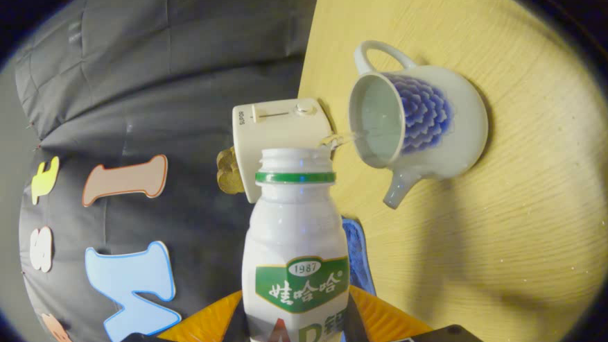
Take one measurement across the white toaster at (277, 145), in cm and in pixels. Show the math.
Real span ≈ 16.4 cm
Edge pixels: (235, 157), (331, 131)
Apparent span = √((331 - 235)² + (157 - 131)²) = 99 px
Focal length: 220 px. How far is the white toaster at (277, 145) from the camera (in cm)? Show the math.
Distance = focal length × real span / apparent span = 220 × 16.4 / 99 = 36.4 cm
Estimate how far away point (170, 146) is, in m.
0.584
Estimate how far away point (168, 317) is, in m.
0.384
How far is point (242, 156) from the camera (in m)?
0.349
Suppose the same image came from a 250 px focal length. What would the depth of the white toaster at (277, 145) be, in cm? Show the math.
Distance = focal length × real span / apparent span = 250 × 16.4 / 99 = 41.4 cm
